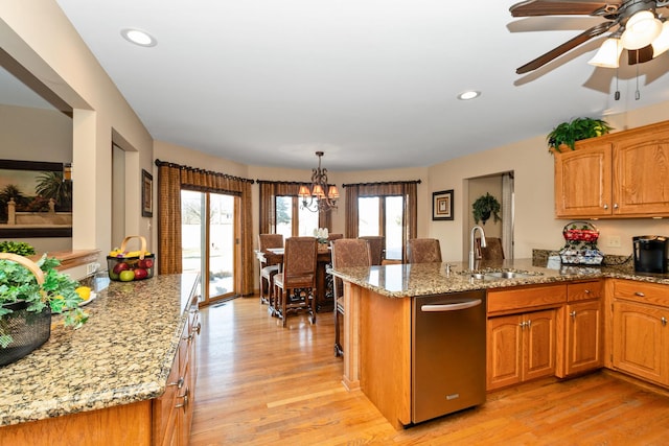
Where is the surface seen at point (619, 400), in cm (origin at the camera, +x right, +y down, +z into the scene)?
(209, 131, 225)

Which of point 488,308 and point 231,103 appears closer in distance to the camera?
point 488,308

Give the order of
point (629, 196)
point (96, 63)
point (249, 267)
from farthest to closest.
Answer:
point (249, 267)
point (629, 196)
point (96, 63)

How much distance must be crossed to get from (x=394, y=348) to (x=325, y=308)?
8.83 feet

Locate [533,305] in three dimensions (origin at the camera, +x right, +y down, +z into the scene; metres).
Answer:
(1.50, 0.62, 2.31)

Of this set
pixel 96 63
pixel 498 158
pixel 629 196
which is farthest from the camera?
pixel 498 158

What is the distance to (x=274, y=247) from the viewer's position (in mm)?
5270

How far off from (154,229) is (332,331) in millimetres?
2630

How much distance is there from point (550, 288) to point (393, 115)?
209cm

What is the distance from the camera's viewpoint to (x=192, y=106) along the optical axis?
291cm

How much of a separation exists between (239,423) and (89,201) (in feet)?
5.79

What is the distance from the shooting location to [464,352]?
1.99 meters

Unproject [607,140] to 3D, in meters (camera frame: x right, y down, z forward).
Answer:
(2.52, -0.76, 2.82)

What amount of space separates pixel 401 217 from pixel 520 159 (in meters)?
2.46

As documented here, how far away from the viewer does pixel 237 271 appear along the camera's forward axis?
217 inches

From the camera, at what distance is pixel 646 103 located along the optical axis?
9.34 feet

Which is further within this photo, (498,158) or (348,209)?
(348,209)

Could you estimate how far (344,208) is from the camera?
6.45 metres

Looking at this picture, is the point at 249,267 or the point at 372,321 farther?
the point at 249,267

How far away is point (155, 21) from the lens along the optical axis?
1.69m

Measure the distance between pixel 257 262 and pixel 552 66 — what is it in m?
5.01

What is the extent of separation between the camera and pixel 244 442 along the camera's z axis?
1.82 metres

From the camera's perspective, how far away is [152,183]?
12.6ft
